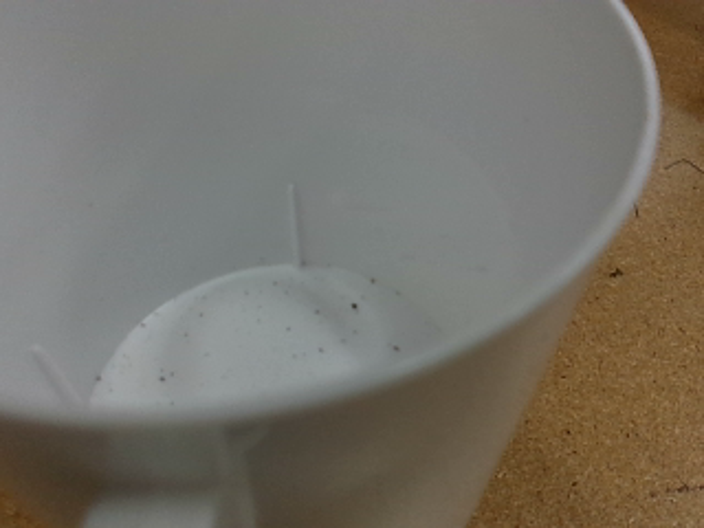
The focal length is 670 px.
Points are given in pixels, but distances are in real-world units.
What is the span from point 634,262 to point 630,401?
0.10 m

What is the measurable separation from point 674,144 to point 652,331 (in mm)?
171

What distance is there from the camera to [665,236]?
399 mm

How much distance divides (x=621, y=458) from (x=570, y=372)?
47mm

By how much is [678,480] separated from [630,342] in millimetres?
74

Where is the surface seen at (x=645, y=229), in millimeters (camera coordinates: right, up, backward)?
(168, 20, -402)

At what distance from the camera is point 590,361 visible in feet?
1.11

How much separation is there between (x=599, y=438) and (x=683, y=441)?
0.04 m

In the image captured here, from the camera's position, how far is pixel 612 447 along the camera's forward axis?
30.6 cm

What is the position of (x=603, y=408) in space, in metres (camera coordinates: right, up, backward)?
(0.113, -0.068, -0.319)

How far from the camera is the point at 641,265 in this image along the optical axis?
0.38 m

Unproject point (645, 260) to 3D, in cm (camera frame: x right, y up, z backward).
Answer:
(16.1, 0.2, -38.6)

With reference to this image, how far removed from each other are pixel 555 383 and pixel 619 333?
50 mm

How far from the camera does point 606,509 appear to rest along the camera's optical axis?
0.29 metres

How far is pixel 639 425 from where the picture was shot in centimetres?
31.3

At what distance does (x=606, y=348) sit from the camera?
0.34 meters

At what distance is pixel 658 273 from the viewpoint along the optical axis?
0.38m

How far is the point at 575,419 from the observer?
0.32 meters
